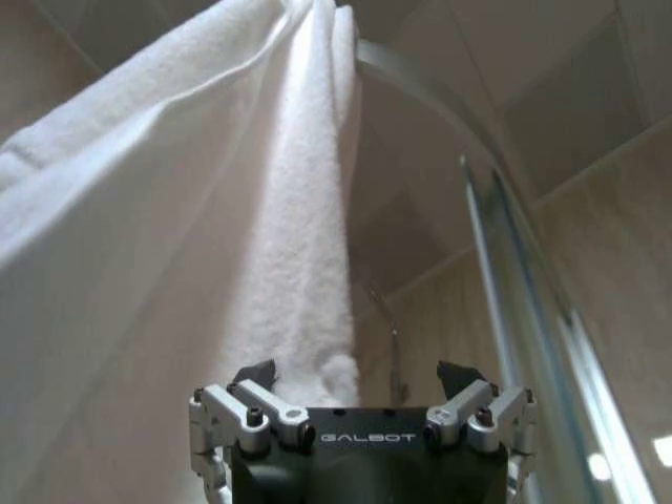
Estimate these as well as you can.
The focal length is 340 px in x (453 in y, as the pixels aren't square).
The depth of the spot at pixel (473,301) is 102.7 cm.
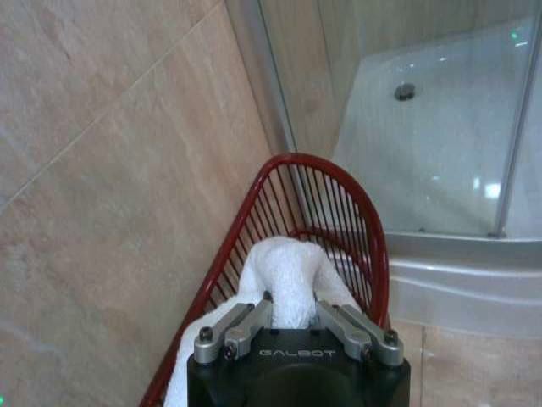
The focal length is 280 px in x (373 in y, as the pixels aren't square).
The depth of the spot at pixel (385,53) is 38.8 cm.
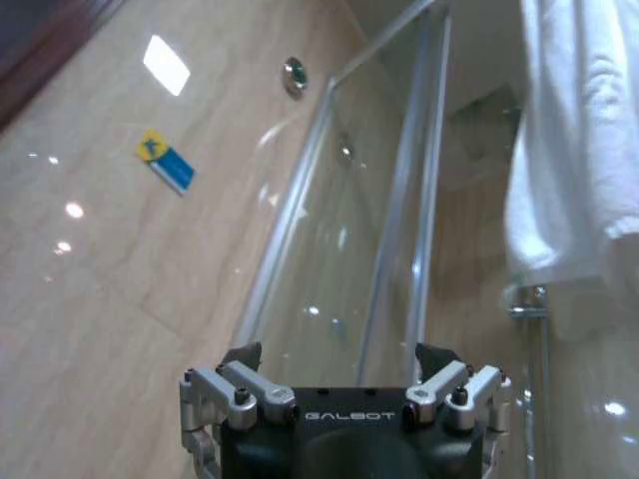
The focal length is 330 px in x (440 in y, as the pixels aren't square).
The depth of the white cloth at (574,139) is 44.4 cm.
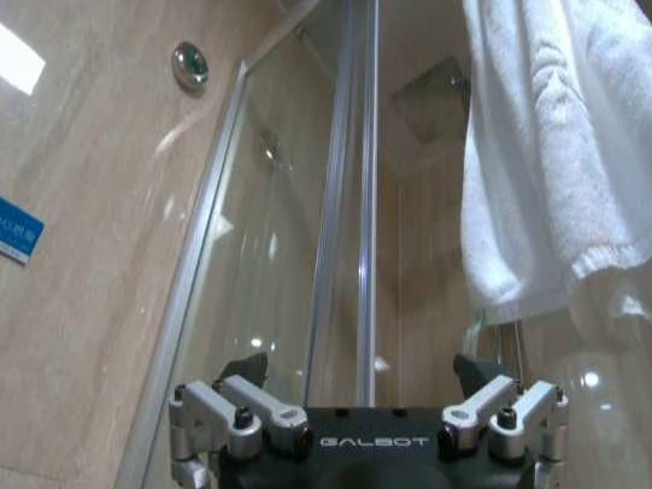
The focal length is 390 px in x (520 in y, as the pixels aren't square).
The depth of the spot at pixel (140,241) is 76.6 cm.
